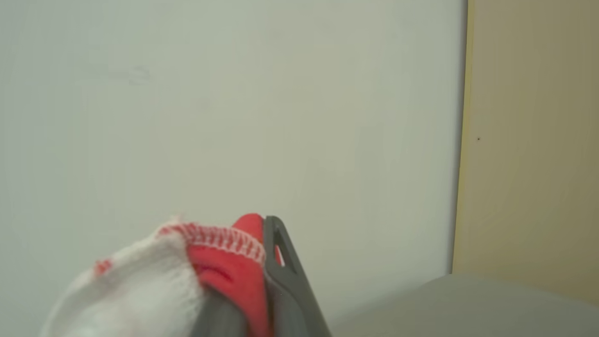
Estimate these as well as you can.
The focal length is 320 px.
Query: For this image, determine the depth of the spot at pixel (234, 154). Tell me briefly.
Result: I'd say 20.8 in.
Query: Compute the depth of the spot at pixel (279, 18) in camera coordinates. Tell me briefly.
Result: Roughly 21.4 in.
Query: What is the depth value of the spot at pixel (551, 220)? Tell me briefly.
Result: It's about 25.3 in away.
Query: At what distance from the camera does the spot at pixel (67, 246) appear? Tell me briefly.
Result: 15.5 in from the camera.
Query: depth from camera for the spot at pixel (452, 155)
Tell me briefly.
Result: That's 33.0 in.
